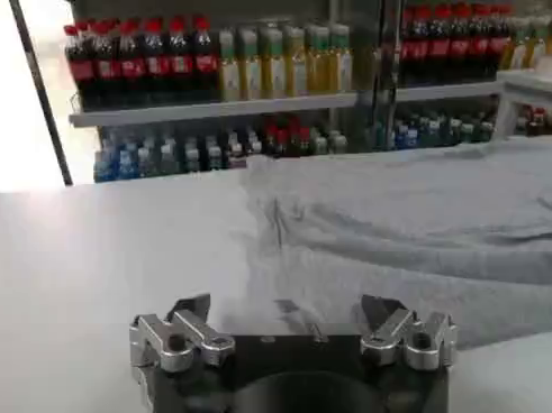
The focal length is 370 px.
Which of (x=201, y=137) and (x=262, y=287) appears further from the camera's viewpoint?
(x=201, y=137)

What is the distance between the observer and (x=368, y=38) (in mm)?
1123

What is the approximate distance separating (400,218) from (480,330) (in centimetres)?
13.6

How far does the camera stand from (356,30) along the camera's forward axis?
1174 millimetres

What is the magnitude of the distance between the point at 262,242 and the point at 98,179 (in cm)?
104.0

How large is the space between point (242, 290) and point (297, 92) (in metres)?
1.04

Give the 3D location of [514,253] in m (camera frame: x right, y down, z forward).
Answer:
(0.171, 0.034, 0.269)

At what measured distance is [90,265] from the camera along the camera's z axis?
280mm

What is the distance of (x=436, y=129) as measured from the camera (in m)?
1.32

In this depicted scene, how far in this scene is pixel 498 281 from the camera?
0.26m

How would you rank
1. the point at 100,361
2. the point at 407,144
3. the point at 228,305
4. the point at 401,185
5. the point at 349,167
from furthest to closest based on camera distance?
the point at 407,144 > the point at 349,167 > the point at 401,185 > the point at 228,305 > the point at 100,361

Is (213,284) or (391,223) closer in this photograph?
(213,284)

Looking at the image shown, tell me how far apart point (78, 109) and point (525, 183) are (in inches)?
45.40

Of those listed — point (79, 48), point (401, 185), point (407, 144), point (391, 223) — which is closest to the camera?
point (391, 223)

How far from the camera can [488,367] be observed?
0.19 m

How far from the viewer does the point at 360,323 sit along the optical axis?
0.732 feet

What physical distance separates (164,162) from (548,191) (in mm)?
1051

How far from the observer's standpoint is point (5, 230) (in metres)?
0.33

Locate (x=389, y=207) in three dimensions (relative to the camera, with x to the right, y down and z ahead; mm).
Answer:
(107, 1, 355)

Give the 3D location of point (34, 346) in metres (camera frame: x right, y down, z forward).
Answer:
(-0.141, 0.082, 0.210)

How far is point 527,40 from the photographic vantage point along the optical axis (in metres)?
1.28

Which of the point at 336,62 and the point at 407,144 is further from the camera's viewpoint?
the point at 407,144

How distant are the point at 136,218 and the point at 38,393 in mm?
184
